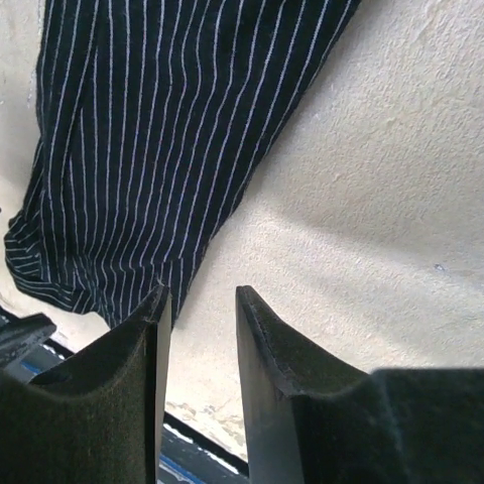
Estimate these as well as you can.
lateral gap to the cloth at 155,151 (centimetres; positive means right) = -1.8
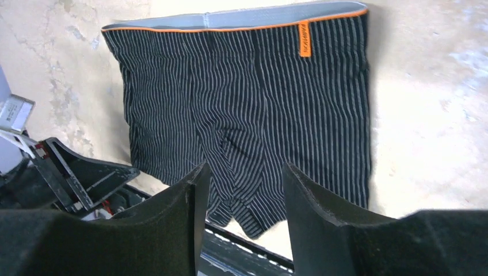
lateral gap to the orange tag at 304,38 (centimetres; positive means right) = 4.9
